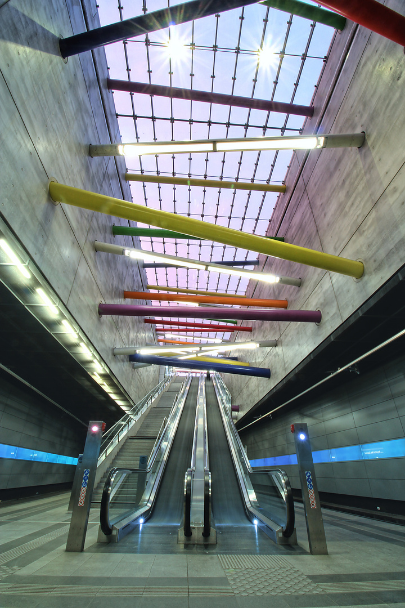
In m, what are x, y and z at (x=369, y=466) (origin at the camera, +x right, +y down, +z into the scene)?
(5.51, 5.34, 9.67)

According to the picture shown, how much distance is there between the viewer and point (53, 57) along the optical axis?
6945 millimetres

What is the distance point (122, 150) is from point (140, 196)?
9.32 metres

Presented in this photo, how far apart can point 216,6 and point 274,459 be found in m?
19.4

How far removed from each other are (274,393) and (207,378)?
14.6 meters

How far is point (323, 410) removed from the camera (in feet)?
42.3

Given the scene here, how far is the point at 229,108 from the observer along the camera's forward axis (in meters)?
13.5

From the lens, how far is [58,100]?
7.23 meters

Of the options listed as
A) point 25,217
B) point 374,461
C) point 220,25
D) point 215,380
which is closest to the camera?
point 25,217

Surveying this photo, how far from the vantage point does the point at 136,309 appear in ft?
37.0

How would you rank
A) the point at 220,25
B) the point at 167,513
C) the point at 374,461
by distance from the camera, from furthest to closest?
the point at 220,25
the point at 374,461
the point at 167,513

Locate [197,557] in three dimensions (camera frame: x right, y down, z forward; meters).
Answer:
(-0.08, 3.82, 4.42)

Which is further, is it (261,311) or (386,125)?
(261,311)

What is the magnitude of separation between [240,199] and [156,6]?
8859 mm

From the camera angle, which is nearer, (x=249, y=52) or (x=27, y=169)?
(x=27, y=169)

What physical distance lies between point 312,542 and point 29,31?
35.1ft

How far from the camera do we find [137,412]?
1590cm

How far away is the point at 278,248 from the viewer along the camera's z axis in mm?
7387

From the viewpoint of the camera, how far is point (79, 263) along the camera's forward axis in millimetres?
9023

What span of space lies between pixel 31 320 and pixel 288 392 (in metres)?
11.4

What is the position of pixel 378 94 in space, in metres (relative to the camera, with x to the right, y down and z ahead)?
(4.18, -4.97, 6.99)

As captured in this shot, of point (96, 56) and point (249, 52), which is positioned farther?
point (249, 52)

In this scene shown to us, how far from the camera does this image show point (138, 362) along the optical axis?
54.9ft
